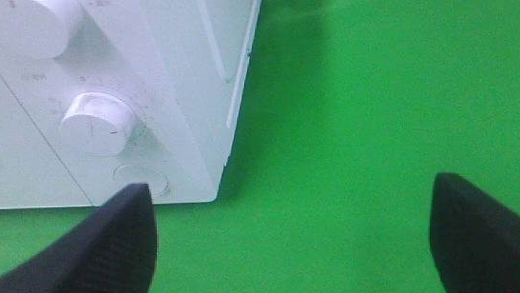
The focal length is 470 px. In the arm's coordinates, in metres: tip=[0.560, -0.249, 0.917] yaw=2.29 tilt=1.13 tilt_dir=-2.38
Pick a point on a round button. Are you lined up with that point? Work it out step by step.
Round button: at (34, 15)
Going straight down, the gripper lands: below the picture
Gap right in the picture ≈ -0.114 m
Gap up in the picture ≈ 0.114 m
Picture right, in the arm's axes = (cos(yaw), sin(yaw)) = (cos(2.29), sin(2.29)) = (-0.659, 0.752)
Picture up, in the arm's axes = (-sin(yaw), cos(yaw)) = (-0.752, -0.659)
Move = gap right × picture right + gap up × picture up = -0.114 × (-0.659, 0.752) + 0.114 × (-0.752, -0.659) = (-0.011, -0.161) m
Goal = tip + move = (0.560, -0.249) + (-0.011, -0.161) = (0.549, -0.410) m
Length of the move = √((-0.011)² + (-0.161)²) = 0.161 m
Lined up (within 0.02 m)? 0.161 ≥ 0.02, so no
